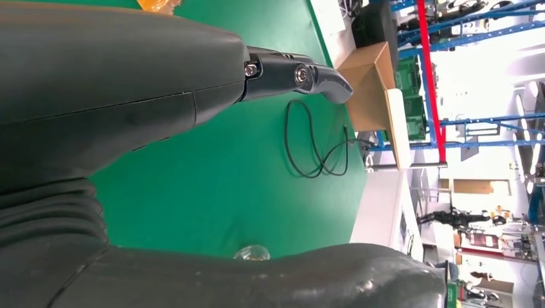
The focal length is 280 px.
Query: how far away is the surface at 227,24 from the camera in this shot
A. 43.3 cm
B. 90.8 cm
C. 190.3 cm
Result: A
